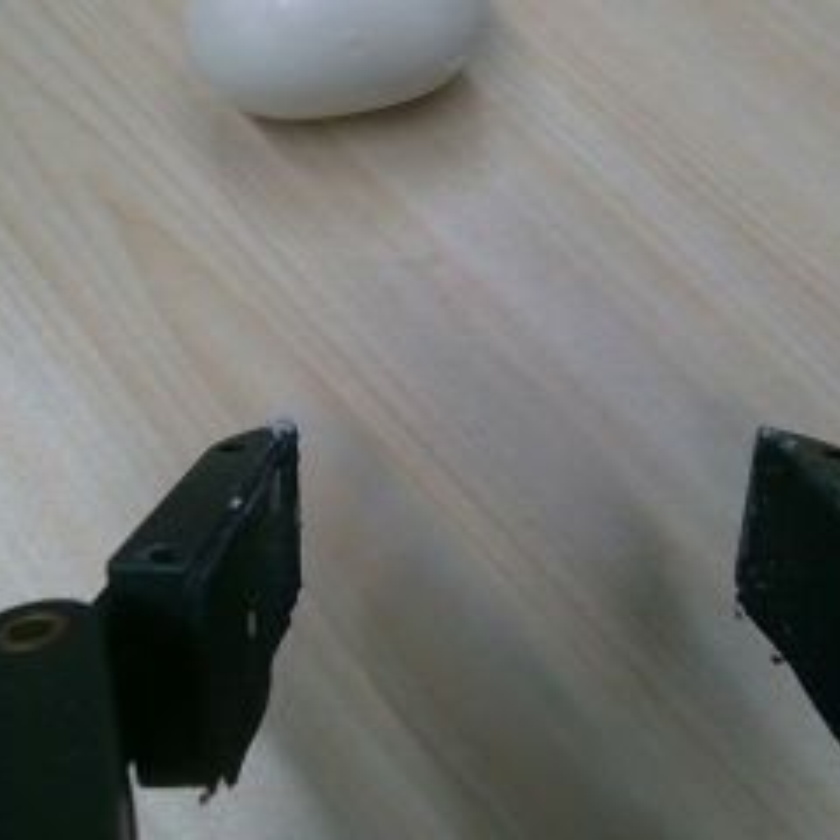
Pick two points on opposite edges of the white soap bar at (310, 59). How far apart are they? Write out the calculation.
True span ≈ 4.5 cm
Endpoints: (190, 59), (463, 59)
Span in pixels = 463 - 190 = 273 px
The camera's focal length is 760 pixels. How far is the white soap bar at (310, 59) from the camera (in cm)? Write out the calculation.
Depth = focal length · true span / span in pixels = 760 · 4.5 / 273 = 12.5 cm
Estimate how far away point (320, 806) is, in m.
0.112
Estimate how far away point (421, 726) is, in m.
0.115
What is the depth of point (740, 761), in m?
0.114
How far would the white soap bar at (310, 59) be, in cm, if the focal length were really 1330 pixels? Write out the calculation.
Depth = focal length · true span / span in pixels = 1330 · 4.5 / 273 = 21.9 cm
